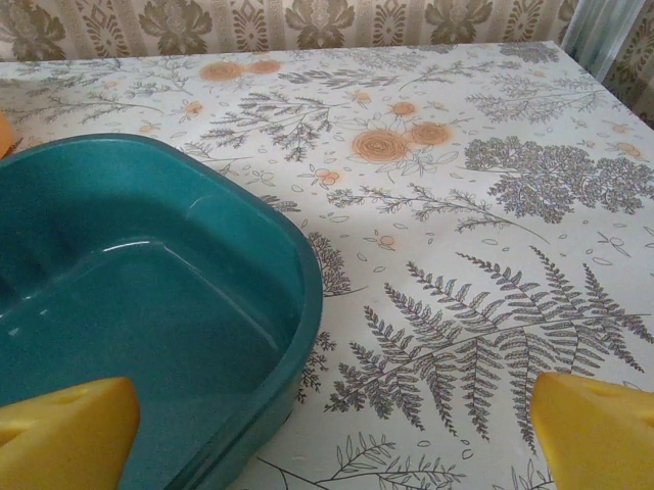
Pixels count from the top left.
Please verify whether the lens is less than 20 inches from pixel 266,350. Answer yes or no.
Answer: Yes.
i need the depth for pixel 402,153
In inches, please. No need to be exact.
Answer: Approximately 11 inches.
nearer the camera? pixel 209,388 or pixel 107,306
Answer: Pixel 209,388.
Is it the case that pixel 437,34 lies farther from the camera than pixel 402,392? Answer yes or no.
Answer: Yes.
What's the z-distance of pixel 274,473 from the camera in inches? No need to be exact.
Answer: Approximately 6 inches.
